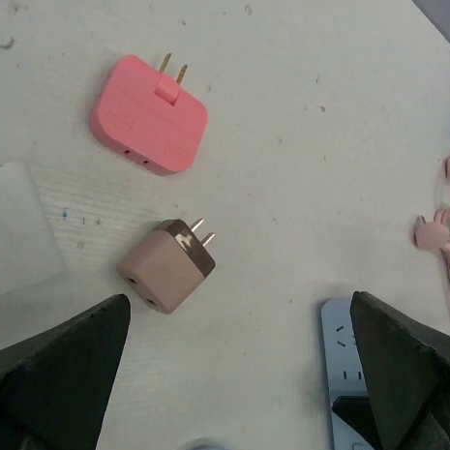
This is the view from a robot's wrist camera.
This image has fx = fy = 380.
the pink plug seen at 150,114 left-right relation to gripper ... left
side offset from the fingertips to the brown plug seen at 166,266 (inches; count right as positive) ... -2
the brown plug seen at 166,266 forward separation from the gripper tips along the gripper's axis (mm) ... 54
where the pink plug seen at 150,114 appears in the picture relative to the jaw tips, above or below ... above
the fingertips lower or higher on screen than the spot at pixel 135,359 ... higher
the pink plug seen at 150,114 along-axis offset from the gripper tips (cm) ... 13
